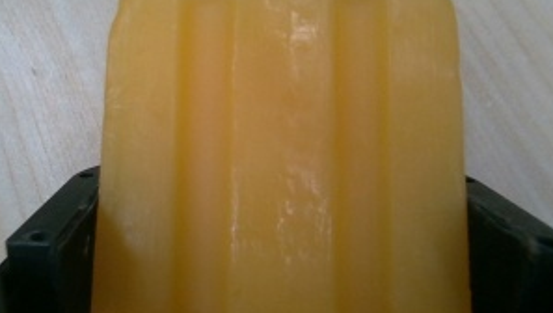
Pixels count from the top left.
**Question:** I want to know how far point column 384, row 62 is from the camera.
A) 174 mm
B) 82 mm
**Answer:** B

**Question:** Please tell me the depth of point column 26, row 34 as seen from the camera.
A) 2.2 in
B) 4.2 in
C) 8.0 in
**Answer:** B

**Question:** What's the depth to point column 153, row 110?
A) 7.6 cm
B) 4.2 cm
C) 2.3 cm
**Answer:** A

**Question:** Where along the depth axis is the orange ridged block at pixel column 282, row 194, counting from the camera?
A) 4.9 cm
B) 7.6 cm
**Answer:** B

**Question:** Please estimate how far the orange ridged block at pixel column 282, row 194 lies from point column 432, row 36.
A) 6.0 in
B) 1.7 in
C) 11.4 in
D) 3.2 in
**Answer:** B

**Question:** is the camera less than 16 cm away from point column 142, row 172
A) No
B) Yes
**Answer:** B

